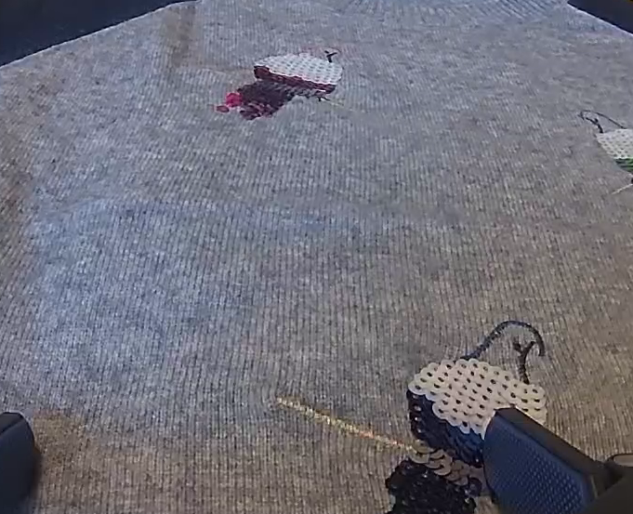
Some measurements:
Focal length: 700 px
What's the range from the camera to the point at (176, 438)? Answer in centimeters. roughly 14.3 cm
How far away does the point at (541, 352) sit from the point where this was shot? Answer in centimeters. roughly 16.9 cm
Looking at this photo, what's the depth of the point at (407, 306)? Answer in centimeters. roughly 17.9 cm
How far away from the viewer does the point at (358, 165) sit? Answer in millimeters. roughly 228 mm
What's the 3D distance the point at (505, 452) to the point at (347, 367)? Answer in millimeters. roughly 47 mm
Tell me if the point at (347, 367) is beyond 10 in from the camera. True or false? false
